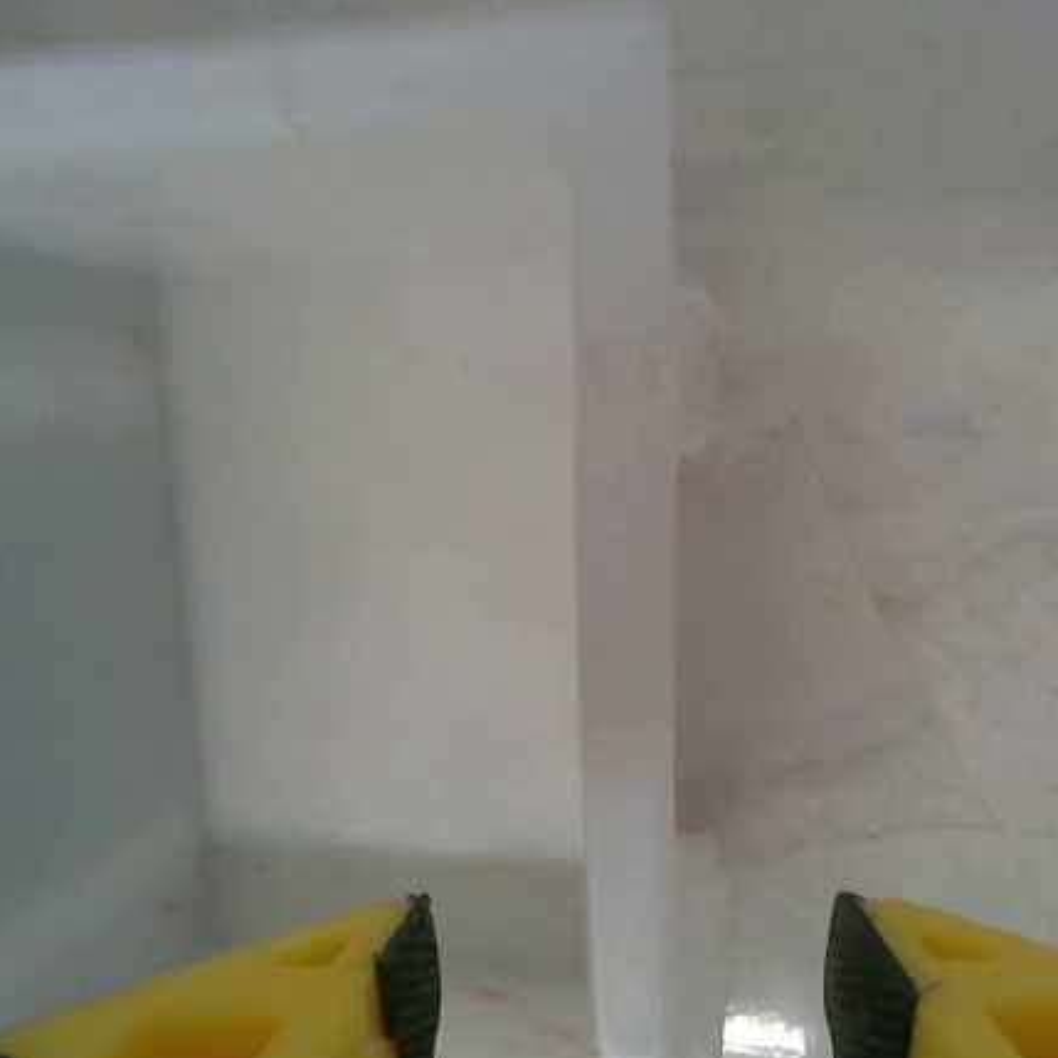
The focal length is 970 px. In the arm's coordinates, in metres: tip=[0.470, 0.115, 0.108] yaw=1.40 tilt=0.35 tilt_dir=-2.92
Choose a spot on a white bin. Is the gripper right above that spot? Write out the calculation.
White bin: pixel (284, 324)
Where the gripper would land: (696, 700)
Offset right in the picture: about -0.079 m
Offset up in the picture: about 0.073 m
Picture right, in the arm's axes = (cos(yaw), sin(yaw)) = (cos(1.40), sin(1.40)) = (0.170, 0.985)
Picture up, in the arm's axes = (-sin(yaw), cos(yaw)) = (-0.985, 0.170)
Move = offset right * picture right + offset up * picture up = -0.079 * (0.170, 0.985) + 0.073 * (-0.985, 0.170) = (-0.085, -0.065) m
Target = tip + move = (0.470, 0.115) + (-0.085, -0.065) = (0.385, 0.050) m
Length of the move = sqrt((-0.085)^2 + (-0.065)^2) = 0.107 m
Lined up (within 0.02 m)? 0.107 >= 0.02, so no
